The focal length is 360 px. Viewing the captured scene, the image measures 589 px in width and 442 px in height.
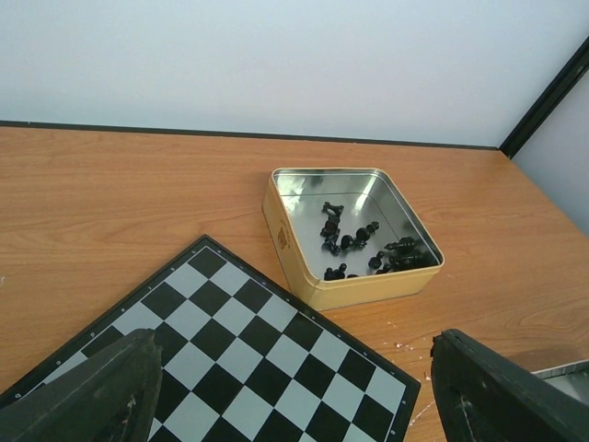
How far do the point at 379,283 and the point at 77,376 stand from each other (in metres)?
0.360

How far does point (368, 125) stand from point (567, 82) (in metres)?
0.421

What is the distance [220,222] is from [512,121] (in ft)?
2.370

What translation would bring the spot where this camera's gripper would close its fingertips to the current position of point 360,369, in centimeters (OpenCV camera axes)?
(6.6, 11.0, 25.7)

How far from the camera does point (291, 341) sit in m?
0.354

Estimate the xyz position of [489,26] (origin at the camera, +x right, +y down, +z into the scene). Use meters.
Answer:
(0.339, -0.335, 0.610)

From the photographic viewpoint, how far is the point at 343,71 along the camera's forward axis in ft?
1.983

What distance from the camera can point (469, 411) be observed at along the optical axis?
3.19 inches

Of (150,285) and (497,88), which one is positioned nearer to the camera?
(150,285)

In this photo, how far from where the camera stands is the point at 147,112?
568 mm

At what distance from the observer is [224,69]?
54.8 centimetres

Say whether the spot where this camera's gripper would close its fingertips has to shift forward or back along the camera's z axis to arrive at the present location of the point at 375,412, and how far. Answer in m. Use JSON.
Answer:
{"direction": "forward", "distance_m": 0.231}

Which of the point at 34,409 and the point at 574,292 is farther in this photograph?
the point at 574,292

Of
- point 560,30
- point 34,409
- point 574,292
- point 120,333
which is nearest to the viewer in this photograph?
point 34,409

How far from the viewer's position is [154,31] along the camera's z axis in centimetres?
48.4

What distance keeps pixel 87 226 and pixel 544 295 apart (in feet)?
2.021

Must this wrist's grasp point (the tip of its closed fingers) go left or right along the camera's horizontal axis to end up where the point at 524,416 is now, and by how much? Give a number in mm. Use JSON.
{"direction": "right", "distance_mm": 39}

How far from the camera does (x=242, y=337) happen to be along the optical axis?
1.133 ft

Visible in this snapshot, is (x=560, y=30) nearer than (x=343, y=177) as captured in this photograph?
No

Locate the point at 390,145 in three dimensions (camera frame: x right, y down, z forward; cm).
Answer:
(19.4, -15.0, 70.4)

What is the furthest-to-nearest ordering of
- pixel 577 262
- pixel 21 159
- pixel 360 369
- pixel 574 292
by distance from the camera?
pixel 577 262, pixel 574 292, pixel 21 159, pixel 360 369

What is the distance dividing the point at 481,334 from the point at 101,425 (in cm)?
46.6

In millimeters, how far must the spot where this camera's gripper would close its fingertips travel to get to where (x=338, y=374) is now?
275

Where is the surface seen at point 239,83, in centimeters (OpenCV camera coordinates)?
(-8.3, -22.1, 57.2)

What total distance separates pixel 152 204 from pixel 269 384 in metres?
0.263

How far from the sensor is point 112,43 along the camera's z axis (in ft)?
1.578

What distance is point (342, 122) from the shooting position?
2.251ft
